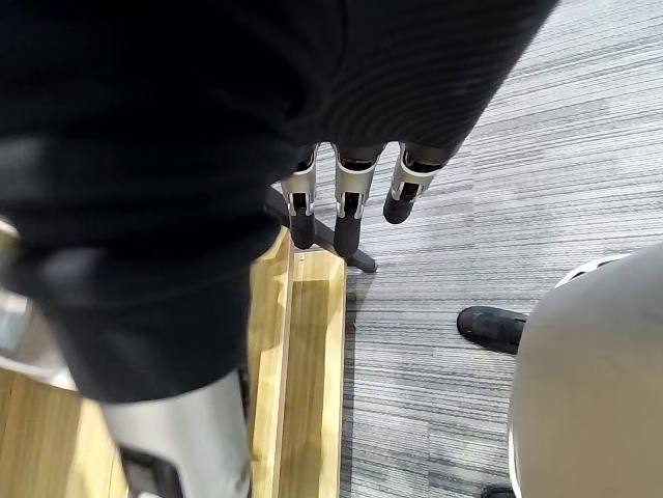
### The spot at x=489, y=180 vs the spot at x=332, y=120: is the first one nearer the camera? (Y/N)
N.

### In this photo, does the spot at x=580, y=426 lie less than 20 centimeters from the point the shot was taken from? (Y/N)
Y.

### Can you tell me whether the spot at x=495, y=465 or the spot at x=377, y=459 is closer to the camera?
Between the spot at x=495, y=465 and the spot at x=377, y=459, the one more in the foreground is the spot at x=495, y=465.

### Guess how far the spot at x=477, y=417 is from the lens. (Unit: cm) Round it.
The estimated depth of the spot at x=477, y=417 from the camera is 48 centimeters.

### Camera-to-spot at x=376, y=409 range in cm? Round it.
The camera depth at the spot at x=376, y=409 is 56 centimeters.

